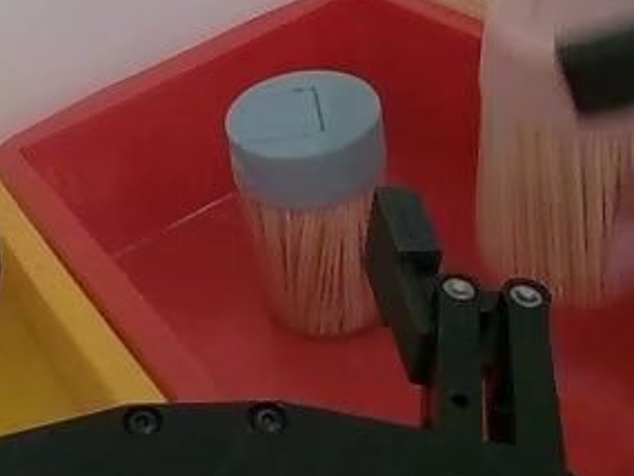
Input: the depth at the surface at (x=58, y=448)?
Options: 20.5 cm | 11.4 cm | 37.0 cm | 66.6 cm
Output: 11.4 cm
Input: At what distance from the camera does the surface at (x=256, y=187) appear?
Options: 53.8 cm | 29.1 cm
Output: 29.1 cm
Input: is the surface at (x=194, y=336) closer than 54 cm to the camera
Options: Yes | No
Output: Yes
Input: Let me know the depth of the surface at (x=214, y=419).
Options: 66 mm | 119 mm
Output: 119 mm
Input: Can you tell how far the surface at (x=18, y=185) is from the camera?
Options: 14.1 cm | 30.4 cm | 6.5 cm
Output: 30.4 cm
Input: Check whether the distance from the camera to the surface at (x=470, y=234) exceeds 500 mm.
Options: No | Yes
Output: No
